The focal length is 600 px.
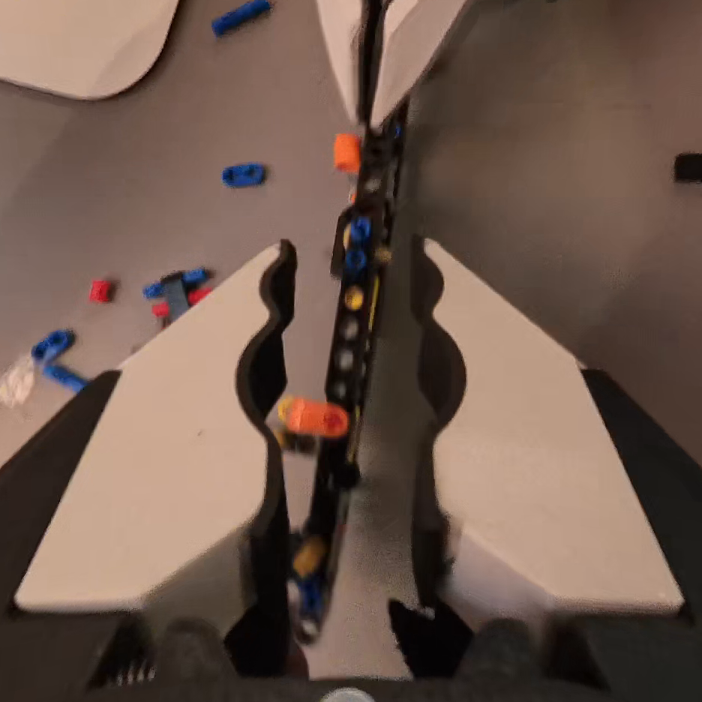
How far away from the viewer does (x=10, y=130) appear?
0.774 ft

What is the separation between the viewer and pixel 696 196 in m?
0.209

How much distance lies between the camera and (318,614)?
151 millimetres

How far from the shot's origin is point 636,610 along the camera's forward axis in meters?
0.064

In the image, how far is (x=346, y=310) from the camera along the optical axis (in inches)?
6.07

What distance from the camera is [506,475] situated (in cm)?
7.7

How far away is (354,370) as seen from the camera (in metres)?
0.155

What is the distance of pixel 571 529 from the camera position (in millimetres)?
71

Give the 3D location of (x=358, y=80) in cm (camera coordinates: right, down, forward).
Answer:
(0.2, -6.8, 14.8)

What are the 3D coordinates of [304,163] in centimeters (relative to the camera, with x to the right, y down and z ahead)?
(-1.7, -7.1, 22.4)

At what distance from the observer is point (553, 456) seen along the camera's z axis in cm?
8.0

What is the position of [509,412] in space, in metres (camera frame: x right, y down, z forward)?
(0.023, 0.009, 0.086)
